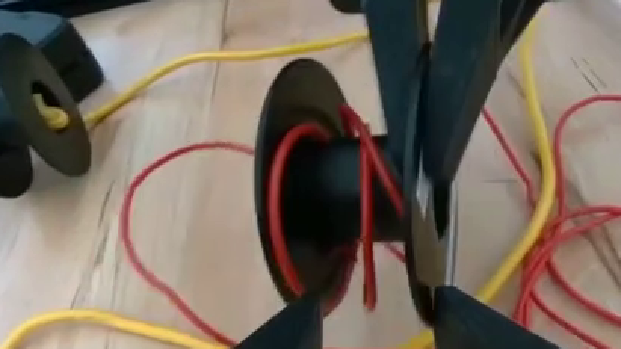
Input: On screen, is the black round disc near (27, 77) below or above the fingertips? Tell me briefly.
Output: In the 2D image, the black round disc near (27, 77) is above the fingertips.
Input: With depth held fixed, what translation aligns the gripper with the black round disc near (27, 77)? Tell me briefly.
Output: Just 149 mm to the left and 43 mm up.
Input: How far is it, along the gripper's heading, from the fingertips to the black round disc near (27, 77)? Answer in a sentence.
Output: I'd say 128 mm.
